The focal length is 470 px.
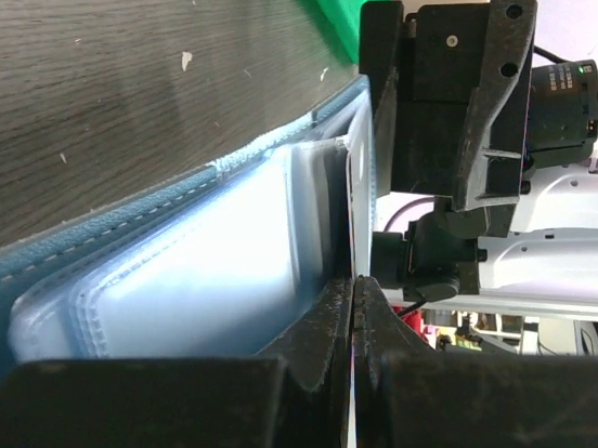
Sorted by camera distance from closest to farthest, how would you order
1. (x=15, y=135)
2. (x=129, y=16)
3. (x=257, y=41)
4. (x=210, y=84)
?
(x=15, y=135)
(x=129, y=16)
(x=210, y=84)
(x=257, y=41)

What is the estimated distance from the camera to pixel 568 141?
29.9 centimetres

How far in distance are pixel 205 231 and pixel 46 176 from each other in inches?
3.09

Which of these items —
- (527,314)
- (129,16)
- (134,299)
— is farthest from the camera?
(527,314)

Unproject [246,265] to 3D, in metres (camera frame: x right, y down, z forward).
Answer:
(-0.011, 0.009, 0.102)

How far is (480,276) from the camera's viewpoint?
44.1 cm

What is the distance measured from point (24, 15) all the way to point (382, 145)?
143 mm

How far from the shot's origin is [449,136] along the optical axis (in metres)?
0.228

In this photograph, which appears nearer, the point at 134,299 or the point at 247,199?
the point at 134,299

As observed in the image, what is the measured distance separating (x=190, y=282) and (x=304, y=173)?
0.149 ft

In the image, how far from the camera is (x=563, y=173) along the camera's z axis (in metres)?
0.341

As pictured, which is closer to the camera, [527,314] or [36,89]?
[36,89]

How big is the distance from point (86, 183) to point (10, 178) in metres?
0.027

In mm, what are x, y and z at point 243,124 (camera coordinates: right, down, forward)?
(-30, -56, 271)

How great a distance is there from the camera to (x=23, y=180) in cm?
13.8

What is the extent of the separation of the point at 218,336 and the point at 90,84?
107mm

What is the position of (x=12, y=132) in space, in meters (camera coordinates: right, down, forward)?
(-0.075, -0.024, 0.134)

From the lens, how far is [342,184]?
0.429 feet

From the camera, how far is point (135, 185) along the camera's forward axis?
18.4 centimetres

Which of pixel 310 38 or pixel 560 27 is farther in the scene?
pixel 560 27

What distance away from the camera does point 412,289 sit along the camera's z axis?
461 mm

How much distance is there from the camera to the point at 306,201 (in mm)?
121

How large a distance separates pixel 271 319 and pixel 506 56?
16.5cm
